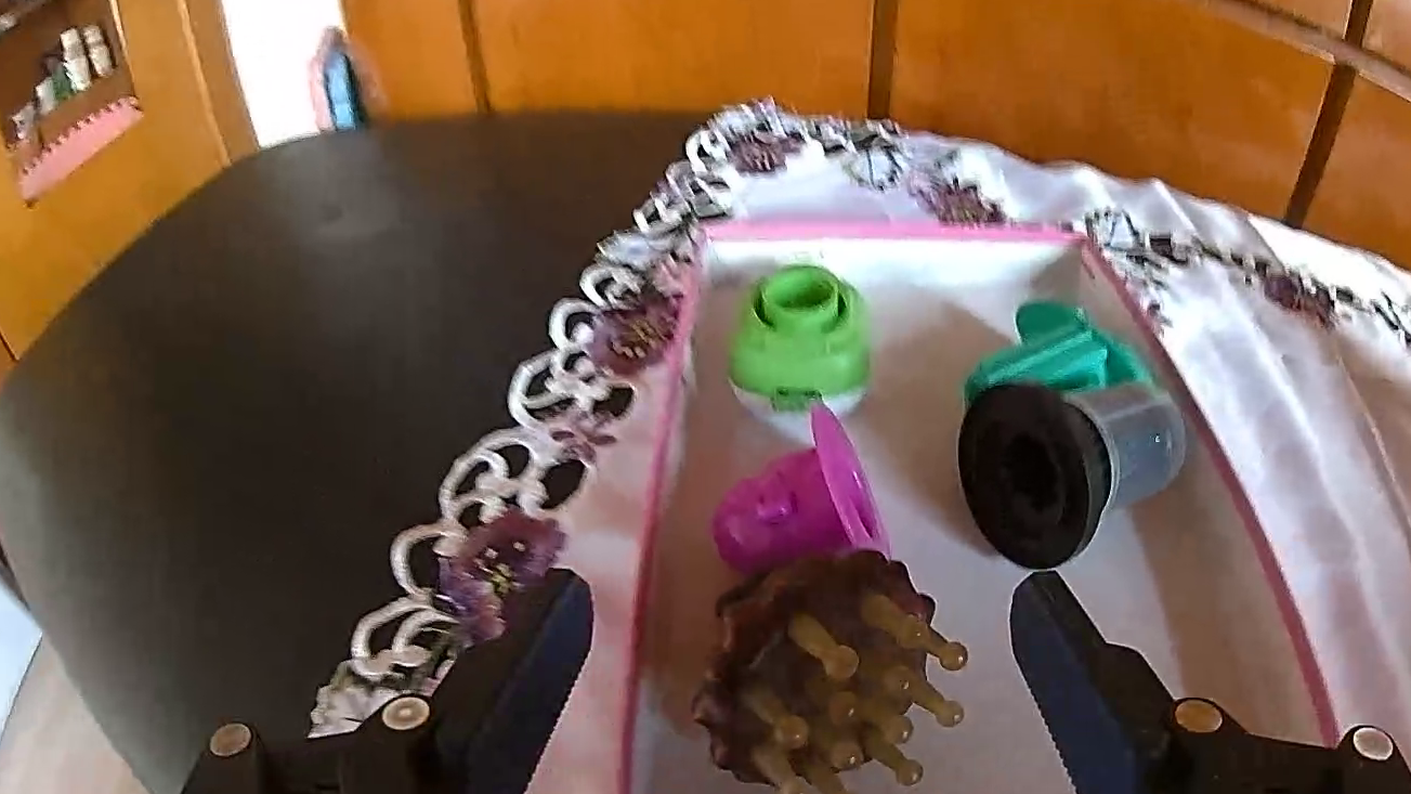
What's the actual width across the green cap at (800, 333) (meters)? Roughly 0.049 m.
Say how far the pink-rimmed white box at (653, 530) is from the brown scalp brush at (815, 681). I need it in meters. About 0.074 m apart.
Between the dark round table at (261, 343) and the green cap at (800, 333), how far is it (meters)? approx 0.323 m
